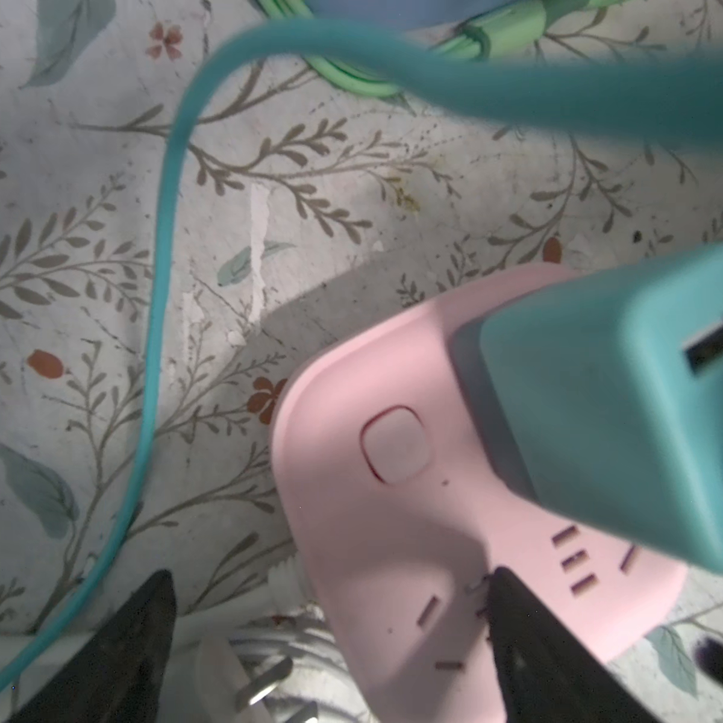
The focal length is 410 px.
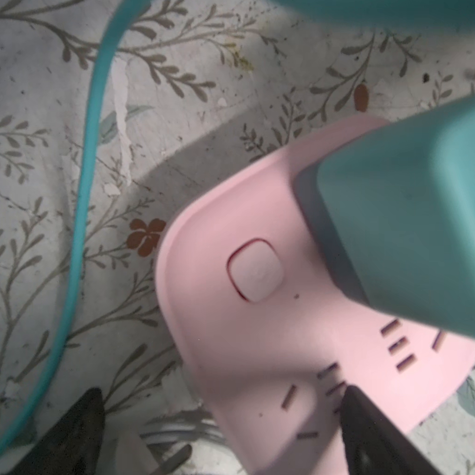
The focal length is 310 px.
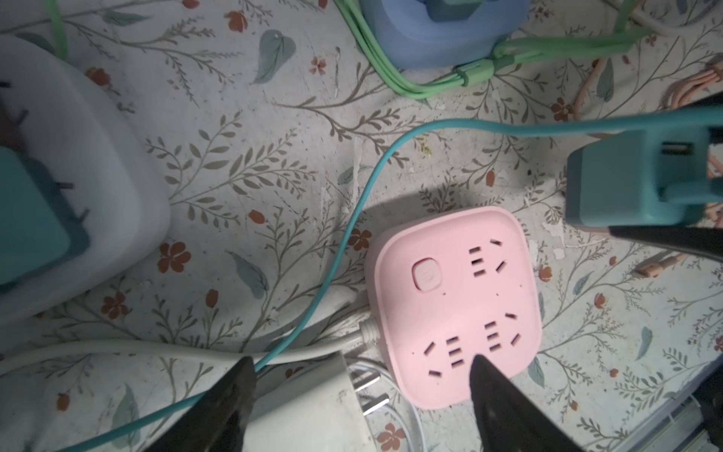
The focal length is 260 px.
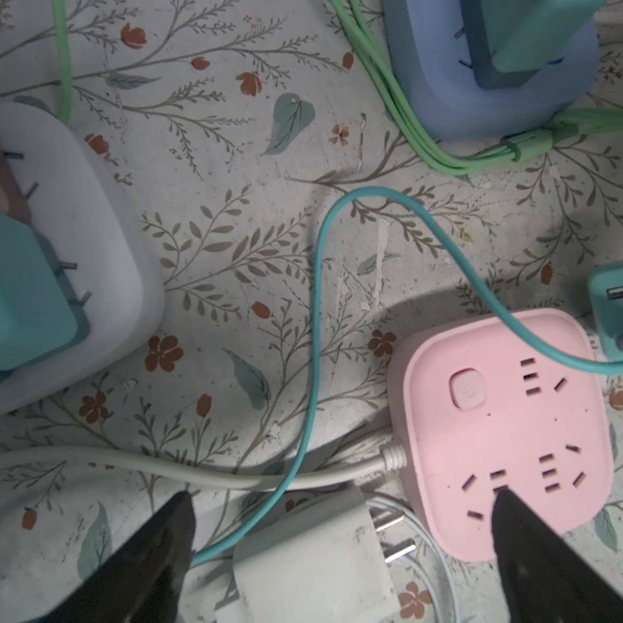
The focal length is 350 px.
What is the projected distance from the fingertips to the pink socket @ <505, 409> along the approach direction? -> Around 0.06m.
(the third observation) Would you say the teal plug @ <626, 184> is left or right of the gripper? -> Right.
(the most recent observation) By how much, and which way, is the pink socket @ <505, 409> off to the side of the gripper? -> Right by 0.08m.
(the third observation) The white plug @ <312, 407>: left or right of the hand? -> Left.
